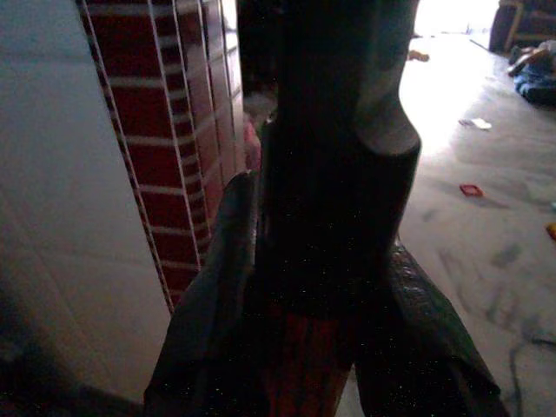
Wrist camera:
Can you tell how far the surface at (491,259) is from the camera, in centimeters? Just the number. 107.0
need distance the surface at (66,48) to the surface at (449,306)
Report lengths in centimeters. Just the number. 30.4
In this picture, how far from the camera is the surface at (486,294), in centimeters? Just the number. 96.8
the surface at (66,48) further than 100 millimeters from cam yes
